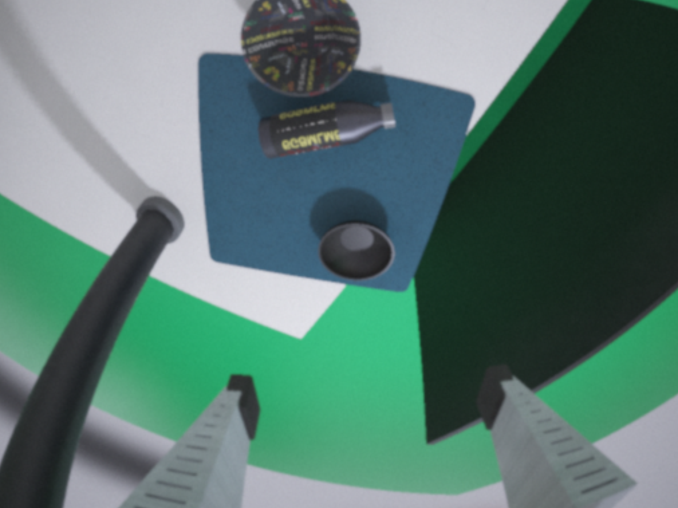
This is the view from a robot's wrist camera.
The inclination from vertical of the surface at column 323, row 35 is 90°.
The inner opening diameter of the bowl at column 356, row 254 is 4 inches.
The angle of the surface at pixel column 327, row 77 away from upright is 28°.
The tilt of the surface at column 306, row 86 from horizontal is 62°.
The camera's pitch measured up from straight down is 43°.
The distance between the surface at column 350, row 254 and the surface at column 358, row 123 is 10 inches.
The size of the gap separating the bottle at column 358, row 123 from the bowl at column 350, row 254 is 5 inches.
